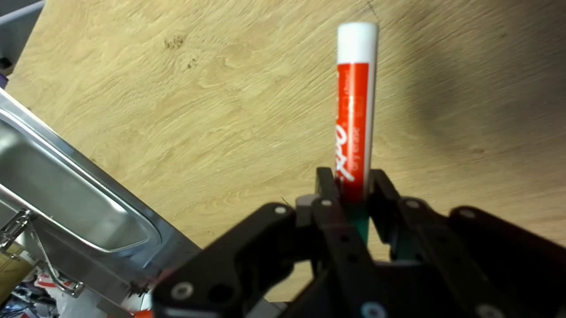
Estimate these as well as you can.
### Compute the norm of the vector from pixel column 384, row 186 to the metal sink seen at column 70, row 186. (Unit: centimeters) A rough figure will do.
72 centimeters

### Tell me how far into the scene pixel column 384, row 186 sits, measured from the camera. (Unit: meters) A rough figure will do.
0.15 meters

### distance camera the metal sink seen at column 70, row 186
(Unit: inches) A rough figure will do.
27 inches

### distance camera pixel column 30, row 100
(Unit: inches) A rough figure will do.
19 inches

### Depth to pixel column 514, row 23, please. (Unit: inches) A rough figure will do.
9 inches

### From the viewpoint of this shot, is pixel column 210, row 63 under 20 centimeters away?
No

